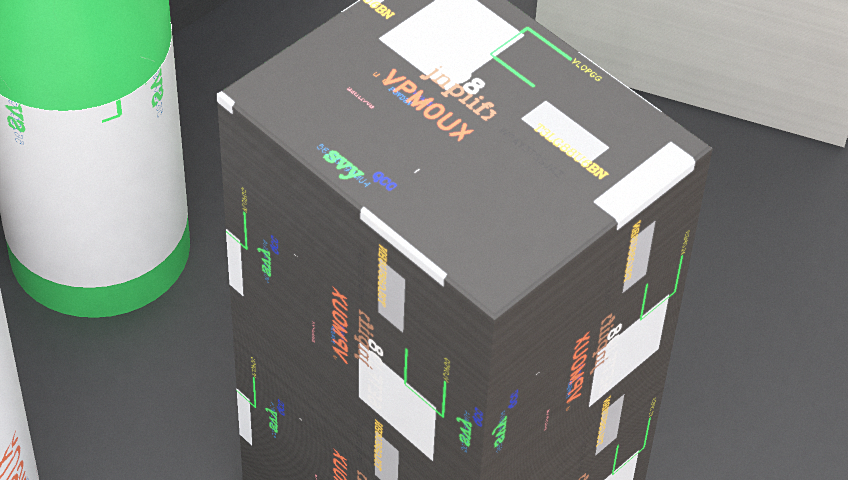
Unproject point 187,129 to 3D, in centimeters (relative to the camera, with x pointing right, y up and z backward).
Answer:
(-7.7, 3.6, -69.6)

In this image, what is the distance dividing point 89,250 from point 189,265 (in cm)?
4.7

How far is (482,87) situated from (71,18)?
5.32 inches

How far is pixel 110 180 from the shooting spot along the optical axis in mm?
600

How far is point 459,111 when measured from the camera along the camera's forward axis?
471 millimetres

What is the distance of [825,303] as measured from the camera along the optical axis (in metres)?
0.658

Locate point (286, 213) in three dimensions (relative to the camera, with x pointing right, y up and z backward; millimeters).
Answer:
(-31, 6, -480)

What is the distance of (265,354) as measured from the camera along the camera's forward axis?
534 millimetres

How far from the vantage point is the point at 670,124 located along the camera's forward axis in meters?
0.470

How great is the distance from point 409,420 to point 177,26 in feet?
0.877

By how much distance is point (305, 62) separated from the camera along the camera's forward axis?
1.570 ft

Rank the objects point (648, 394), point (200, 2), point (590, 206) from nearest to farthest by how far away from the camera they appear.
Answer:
1. point (590, 206)
2. point (648, 394)
3. point (200, 2)

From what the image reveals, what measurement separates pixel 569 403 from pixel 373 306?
0.055m

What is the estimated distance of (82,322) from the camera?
2.116 ft

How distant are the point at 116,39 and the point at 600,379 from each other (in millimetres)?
163

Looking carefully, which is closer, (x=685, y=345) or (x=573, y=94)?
(x=573, y=94)

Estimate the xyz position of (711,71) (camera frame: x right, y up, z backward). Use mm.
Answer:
(94, 55, -693)

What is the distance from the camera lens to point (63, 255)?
0.624 metres

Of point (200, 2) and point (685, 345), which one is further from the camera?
point (200, 2)

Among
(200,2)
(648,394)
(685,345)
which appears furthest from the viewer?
(200,2)

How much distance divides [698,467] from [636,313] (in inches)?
5.45

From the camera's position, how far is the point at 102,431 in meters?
0.620
